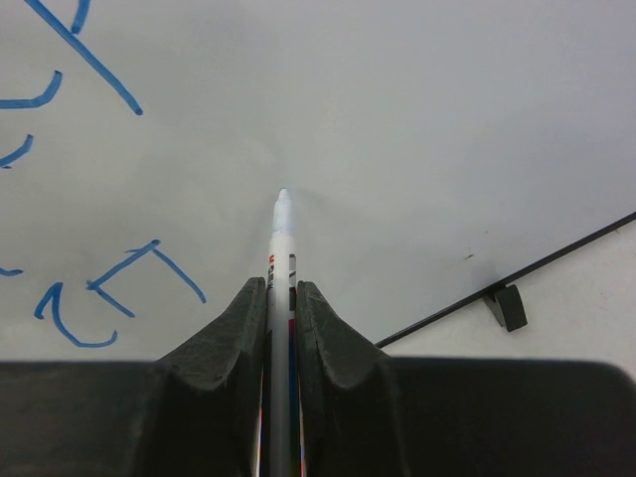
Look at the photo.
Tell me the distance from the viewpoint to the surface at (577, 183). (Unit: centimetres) 24.8 centimetres.
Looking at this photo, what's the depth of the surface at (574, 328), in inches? Close to 11.1 inches.
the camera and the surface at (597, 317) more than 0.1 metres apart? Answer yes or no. yes
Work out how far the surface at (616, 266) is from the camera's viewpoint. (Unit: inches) Its depth is about 11.2 inches.
